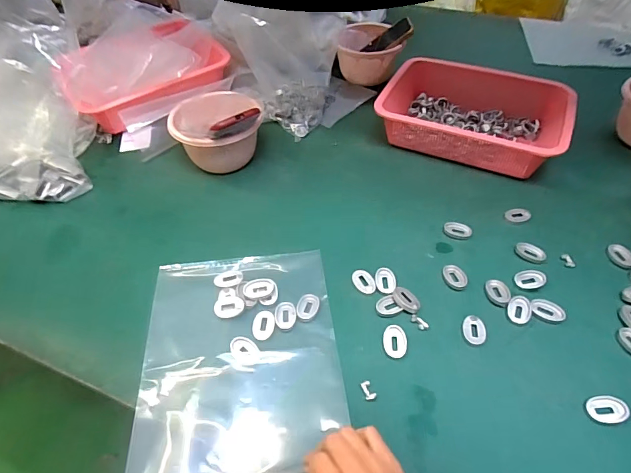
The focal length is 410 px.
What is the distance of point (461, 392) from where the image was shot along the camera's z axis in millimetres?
437

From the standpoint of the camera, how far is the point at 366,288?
524 mm

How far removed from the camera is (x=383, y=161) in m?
0.717

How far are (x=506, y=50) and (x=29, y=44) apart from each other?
1079 mm

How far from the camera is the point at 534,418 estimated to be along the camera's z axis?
16.42 inches

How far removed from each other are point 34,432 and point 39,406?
0.201 feet

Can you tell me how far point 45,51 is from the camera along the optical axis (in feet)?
1.953

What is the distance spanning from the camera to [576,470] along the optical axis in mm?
387

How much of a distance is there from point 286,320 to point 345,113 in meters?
0.485

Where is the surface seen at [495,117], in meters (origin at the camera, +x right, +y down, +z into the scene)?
(0.343, -0.226, 0.770)

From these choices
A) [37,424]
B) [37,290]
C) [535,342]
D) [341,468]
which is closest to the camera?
[341,468]

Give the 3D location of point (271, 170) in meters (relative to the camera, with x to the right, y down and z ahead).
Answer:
(-0.077, -0.117, 0.712)

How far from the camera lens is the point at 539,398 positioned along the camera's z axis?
1.413ft

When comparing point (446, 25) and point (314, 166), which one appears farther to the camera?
point (446, 25)

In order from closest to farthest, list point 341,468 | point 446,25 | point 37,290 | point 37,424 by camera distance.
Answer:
point 341,468 → point 37,290 → point 37,424 → point 446,25

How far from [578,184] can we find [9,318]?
86.6cm

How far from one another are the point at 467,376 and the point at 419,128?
0.449 metres

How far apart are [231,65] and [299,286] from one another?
0.560m

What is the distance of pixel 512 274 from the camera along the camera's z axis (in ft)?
1.763

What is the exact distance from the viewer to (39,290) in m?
0.556

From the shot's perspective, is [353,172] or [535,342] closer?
[535,342]

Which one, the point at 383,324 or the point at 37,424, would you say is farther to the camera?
the point at 37,424

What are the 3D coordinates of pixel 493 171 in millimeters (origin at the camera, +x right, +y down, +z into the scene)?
(309, -113, 702)
